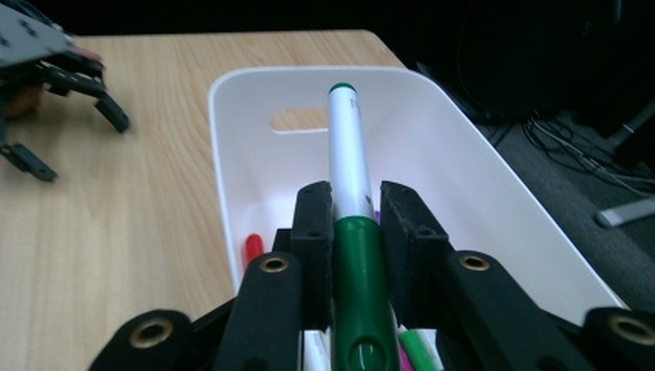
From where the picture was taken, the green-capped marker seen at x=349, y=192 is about 10.9 cm away.
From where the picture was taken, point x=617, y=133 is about 175.2 cm away.
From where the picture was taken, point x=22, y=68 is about 28.7 cm away.
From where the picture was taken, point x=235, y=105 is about 24.8 cm away.
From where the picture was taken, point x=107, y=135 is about 36.7 cm away.
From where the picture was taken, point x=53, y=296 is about 25.6 cm away.
